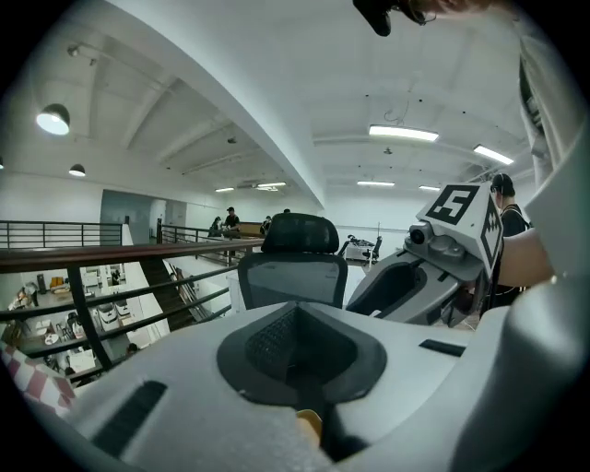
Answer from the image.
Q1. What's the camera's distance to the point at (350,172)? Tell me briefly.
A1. 4.72 meters or so.

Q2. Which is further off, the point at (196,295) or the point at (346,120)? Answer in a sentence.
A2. I'd go with the point at (196,295).

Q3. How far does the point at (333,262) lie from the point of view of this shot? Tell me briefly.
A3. About 0.68 meters from the camera.

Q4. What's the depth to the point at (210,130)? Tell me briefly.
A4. Roughly 2.76 meters from the viewpoint.

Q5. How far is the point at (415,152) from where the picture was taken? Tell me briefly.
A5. Maybe 2.86 meters.

